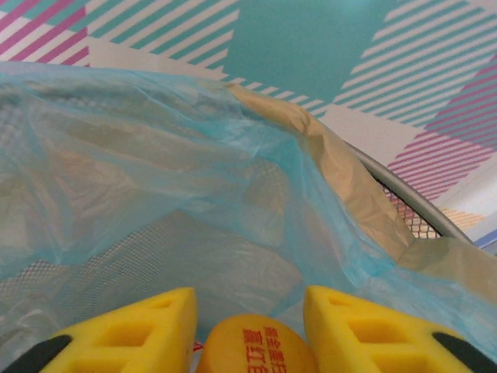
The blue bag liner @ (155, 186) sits 6.2 cm from the gripper's fingertips.
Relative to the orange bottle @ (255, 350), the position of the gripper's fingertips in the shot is higher.
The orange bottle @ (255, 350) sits 2.3 cm from the gripper's fingertips.
